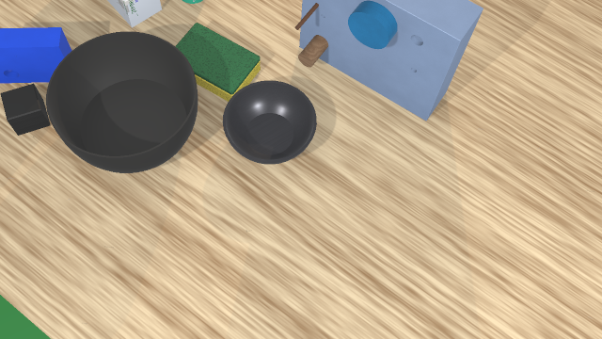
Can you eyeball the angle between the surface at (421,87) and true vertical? Roughly 0°.
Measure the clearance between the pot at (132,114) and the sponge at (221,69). Roughly 0.5in.
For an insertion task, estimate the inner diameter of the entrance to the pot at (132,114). Roughly 5.7in.
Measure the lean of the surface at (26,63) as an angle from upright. Roughly 0°.
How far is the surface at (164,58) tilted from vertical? Roughly 10°.
